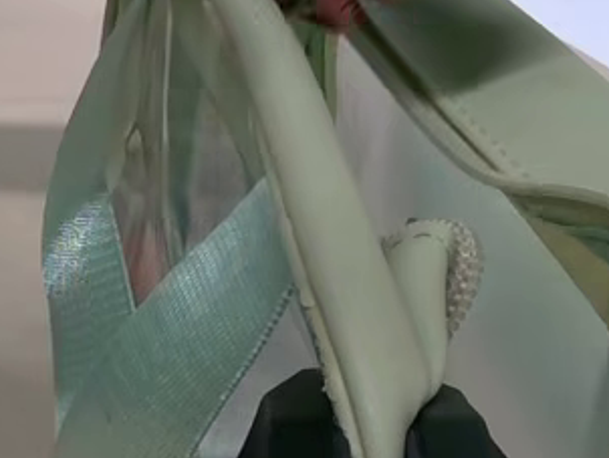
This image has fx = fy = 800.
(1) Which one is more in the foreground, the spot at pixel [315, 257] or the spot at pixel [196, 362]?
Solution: spot at pixel [315, 257]
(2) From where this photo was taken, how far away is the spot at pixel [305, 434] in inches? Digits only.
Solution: 3
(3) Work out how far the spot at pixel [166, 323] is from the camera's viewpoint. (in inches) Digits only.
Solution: 5
